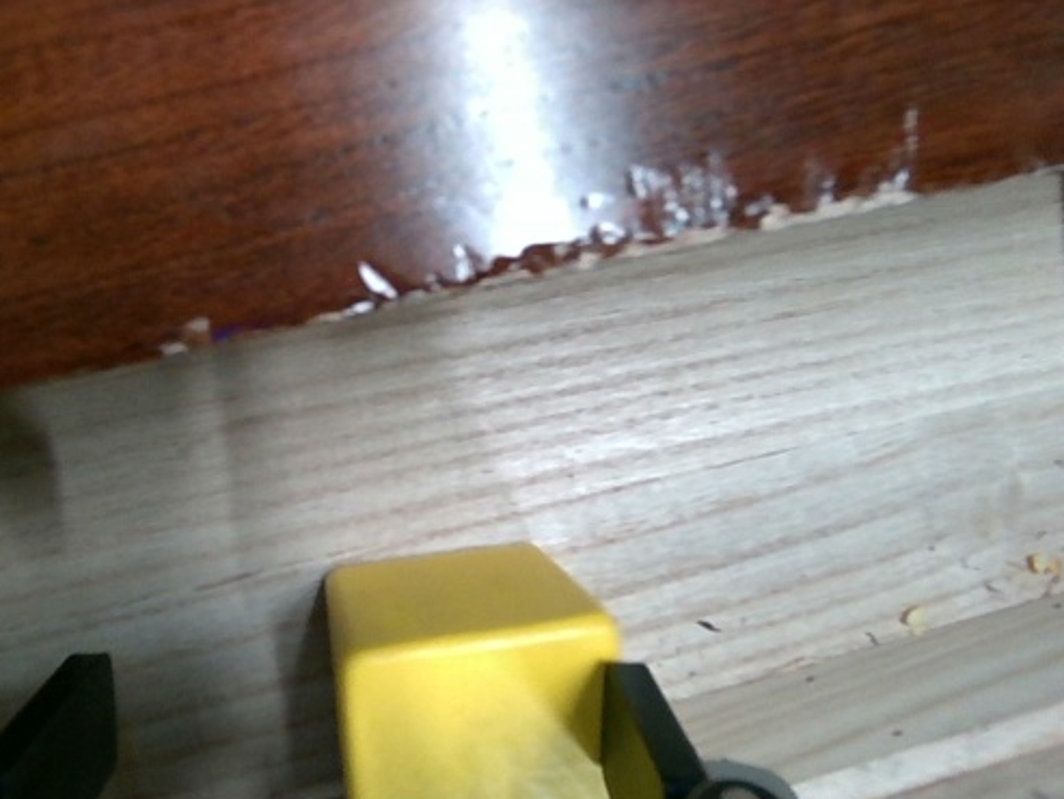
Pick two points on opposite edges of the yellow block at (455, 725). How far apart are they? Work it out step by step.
Real size ≈ 4.4 cm
Edges: (343, 737), (601, 710)
Apparent size = √((601 - 343)² + (737 - 710)²) = 259 px
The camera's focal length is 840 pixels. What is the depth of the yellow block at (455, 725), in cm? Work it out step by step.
Depth = focal length × real size / apparent size = 840 × 4.4 / 259 = 14.3 cm
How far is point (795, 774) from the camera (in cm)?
17.2
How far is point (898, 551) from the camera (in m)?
0.204
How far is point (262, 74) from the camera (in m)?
0.093
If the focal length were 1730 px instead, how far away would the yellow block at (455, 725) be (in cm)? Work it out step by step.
Depth = focal length × real size / apparent size = 1730 × 4.4 / 259 = 29.4 cm
